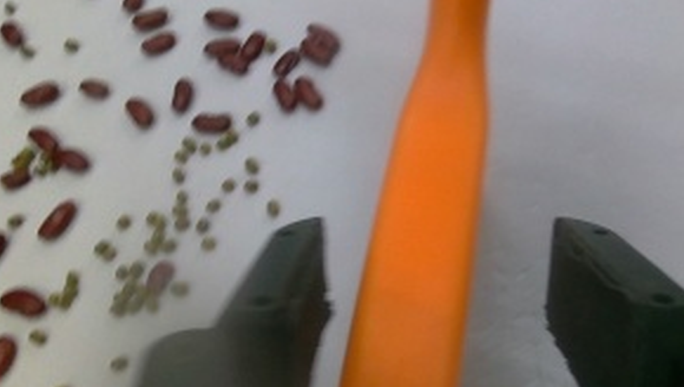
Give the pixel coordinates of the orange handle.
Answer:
(432, 234)

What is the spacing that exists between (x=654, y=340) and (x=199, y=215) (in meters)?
0.160

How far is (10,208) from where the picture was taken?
0.209 m

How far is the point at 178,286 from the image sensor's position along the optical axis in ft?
0.593

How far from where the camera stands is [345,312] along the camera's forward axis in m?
0.166

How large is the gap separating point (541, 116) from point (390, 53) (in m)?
0.067

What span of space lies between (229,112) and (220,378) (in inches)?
6.40

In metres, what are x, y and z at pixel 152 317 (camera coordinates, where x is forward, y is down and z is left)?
(0.177, 0.042, 0.064)

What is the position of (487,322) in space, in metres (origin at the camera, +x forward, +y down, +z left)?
(0.157, 0.041, -0.046)

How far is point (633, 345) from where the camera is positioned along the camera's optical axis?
65 millimetres

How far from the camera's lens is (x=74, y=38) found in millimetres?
248

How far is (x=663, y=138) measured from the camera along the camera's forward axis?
0.176m

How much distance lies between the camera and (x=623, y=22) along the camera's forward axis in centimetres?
20.2

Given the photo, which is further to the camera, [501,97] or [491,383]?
[501,97]

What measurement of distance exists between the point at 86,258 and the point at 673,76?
23.0 cm

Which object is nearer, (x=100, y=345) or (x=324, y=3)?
(x=100, y=345)

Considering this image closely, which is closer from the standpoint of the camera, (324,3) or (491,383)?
(491,383)

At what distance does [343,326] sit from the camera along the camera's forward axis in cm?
16.4
